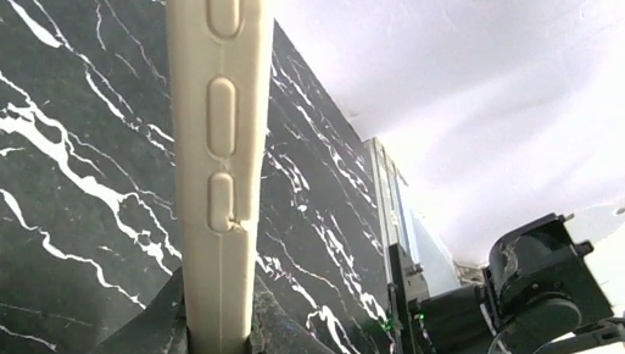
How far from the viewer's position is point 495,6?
23.98 inches

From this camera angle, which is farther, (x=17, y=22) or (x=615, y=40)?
(x=615, y=40)

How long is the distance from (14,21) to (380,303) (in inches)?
13.53

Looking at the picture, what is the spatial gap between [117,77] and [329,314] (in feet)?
0.649

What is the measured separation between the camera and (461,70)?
0.651 metres

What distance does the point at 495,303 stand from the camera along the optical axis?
443 mm

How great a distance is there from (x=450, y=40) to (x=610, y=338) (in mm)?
347

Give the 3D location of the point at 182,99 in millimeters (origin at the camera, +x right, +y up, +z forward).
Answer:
(-18, 11, 71)

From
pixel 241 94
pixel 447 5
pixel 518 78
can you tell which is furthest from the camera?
pixel 518 78

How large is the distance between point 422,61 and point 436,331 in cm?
31.9

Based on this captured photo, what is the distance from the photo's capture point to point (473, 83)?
0.662m

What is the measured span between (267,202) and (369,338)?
0.133 metres

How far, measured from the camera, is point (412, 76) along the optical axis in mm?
652

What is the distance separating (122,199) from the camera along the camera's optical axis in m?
0.215

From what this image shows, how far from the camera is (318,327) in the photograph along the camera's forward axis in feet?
1.062

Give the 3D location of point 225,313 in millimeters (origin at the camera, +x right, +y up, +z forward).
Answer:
(-16, -24, 92)

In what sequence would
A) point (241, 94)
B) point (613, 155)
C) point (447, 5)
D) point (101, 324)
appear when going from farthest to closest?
point (613, 155)
point (447, 5)
point (101, 324)
point (241, 94)

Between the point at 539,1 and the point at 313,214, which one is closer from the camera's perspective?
the point at 313,214

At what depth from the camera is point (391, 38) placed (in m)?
0.624

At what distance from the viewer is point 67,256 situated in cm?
17.3

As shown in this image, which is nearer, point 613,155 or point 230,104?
point 230,104

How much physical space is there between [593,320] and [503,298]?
0.063 metres

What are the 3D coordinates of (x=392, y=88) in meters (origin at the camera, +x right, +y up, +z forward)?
(0.092, 0.104, 0.662)
